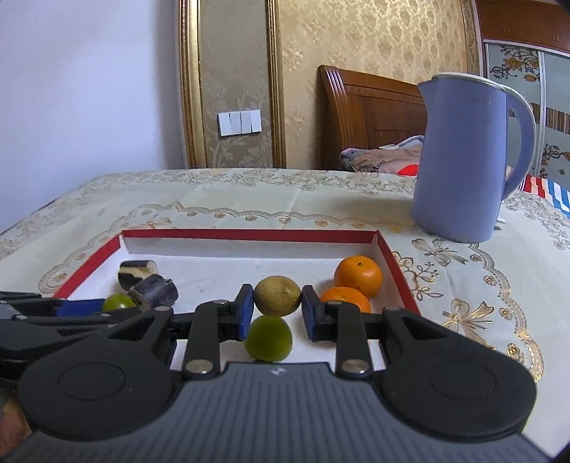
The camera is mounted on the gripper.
Relative to the camera, the spot at pixel 295,329 sits at a depth of 204 mm.
Along the camera's viewing axis, the spot at pixel 476,211 is 290 mm out.
The spot at pixel 223,449 has a depth from the camera of 33 mm.
The spot at pixel 297,344 appears at a camera distance of 189 mm.
The spot at pixel 343,128 is at a depth of 1112 mm.
